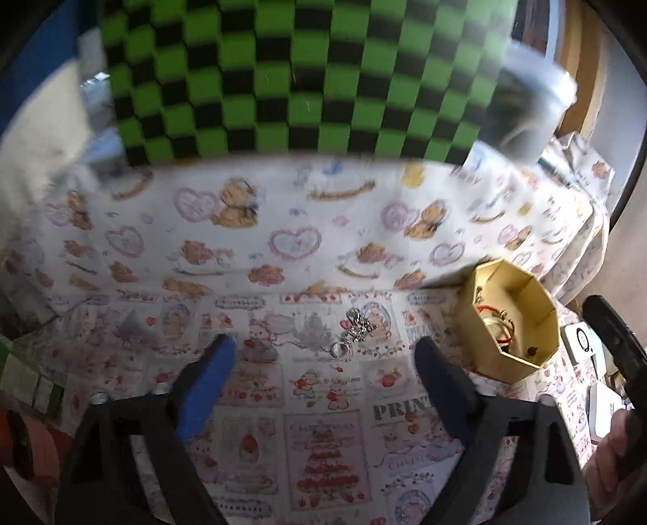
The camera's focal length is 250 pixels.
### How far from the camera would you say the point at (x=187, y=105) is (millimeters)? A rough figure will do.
72

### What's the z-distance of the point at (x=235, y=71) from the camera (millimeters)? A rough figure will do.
66

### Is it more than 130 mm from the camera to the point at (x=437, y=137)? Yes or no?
no

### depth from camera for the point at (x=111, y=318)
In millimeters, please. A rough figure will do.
176

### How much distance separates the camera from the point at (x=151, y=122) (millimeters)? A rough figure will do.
72

